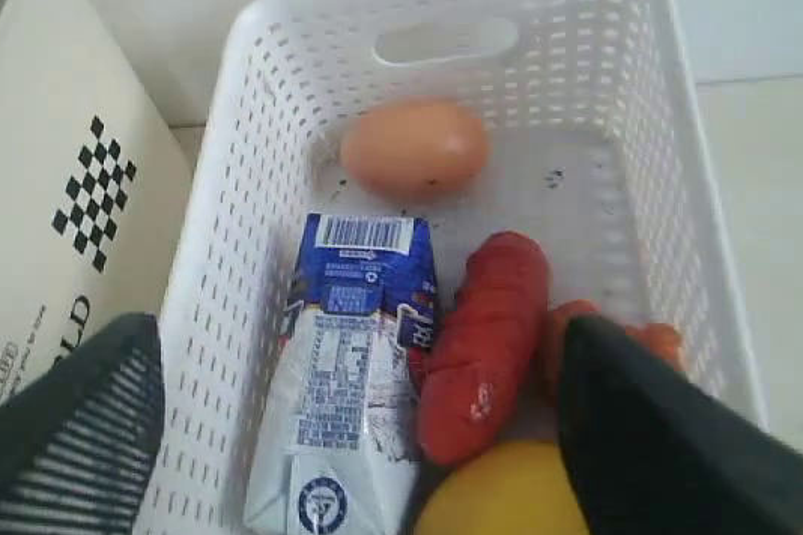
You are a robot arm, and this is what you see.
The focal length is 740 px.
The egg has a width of 1.6 inches.
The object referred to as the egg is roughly 2.3 inches long.
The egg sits 11.0 inches from the camera.
